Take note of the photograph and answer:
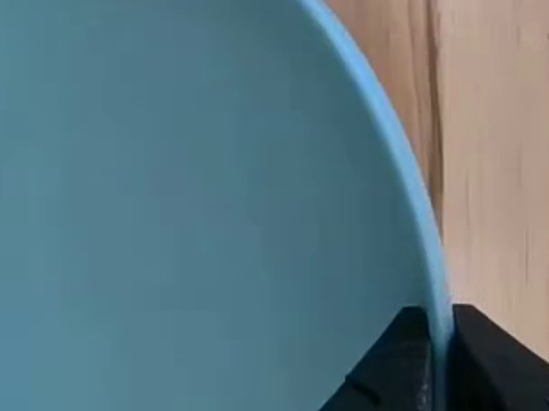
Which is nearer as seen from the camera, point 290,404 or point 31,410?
point 290,404

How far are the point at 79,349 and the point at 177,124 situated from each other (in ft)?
0.23

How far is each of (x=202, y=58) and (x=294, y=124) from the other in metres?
0.03

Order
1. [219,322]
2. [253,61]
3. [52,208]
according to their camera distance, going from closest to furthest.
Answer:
1. [253,61]
2. [219,322]
3. [52,208]

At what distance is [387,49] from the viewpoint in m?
0.16

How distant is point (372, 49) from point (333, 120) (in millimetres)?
54

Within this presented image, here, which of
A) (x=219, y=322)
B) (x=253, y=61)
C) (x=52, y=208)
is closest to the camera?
(x=253, y=61)

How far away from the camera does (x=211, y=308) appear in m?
0.15

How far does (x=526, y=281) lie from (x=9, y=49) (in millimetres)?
152

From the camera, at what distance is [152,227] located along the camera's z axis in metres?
0.15

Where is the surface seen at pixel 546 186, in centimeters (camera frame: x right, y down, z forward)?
(7.7, -0.6, 15.5)

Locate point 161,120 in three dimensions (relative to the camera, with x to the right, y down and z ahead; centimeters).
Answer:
(-2.5, -2.0, 14.5)

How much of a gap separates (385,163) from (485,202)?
0.218ft

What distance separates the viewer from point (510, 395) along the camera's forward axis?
6.6 cm

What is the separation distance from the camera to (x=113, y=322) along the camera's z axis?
16.3 centimetres

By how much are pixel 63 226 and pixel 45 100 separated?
0.108 ft

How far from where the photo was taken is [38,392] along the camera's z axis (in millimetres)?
173

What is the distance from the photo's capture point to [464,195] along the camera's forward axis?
0.16 meters

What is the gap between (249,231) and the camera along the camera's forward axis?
0.14m

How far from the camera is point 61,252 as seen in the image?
17.0 cm

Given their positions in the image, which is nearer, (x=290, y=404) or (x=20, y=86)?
(x=290, y=404)

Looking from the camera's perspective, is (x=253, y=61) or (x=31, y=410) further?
(x=31, y=410)

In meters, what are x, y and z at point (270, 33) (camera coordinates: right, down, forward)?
(0.000, -0.034, 0.119)
